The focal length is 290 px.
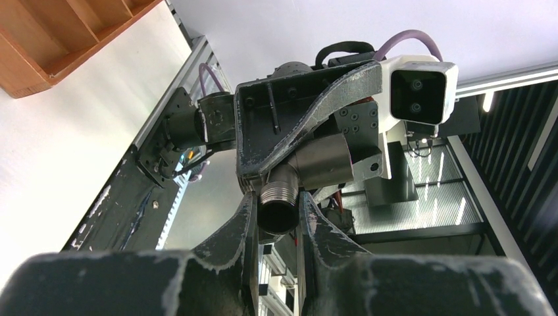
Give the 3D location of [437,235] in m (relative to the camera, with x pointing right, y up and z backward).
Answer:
(2.105, -1.048, -3.864)

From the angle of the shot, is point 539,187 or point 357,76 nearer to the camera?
point 357,76

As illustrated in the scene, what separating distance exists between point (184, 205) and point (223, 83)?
36.9cm

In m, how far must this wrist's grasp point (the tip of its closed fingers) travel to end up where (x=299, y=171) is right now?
0.016

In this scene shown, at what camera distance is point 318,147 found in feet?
0.513

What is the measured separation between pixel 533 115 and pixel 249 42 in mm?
3279

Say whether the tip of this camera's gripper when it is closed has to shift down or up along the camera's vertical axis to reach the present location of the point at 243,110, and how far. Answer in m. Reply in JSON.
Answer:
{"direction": "up", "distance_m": 0.051}

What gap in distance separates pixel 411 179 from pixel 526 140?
156.5 centimetres

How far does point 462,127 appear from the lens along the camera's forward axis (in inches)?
34.92

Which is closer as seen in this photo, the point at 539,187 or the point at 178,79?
the point at 178,79

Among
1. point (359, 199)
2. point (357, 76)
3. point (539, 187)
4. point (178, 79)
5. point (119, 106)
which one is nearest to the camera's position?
point (357, 76)

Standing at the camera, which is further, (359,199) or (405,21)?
(359,199)

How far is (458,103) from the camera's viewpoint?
2.857 ft

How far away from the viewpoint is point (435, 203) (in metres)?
4.091

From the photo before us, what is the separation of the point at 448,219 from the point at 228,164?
4.136 metres

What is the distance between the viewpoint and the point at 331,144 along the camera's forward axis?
15.5cm

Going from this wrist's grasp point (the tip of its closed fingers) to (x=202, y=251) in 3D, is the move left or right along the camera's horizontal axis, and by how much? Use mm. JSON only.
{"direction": "left", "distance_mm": 19}

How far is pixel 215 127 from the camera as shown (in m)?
0.421

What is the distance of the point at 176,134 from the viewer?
0.459 metres

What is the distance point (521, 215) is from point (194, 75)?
4.079m

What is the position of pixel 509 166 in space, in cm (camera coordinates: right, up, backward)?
(267.5, -9.5, -332.5)

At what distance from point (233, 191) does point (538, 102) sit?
10.792 ft

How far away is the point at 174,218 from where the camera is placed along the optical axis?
1.525 ft

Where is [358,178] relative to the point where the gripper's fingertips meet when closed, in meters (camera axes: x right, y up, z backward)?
(0.061, 0.003, -0.074)

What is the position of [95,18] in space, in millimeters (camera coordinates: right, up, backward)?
(-246, 184, -367)

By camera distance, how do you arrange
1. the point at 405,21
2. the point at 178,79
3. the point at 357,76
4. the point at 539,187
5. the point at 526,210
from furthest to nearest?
the point at 526,210
the point at 539,187
the point at 405,21
the point at 178,79
the point at 357,76

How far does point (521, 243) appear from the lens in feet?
11.002
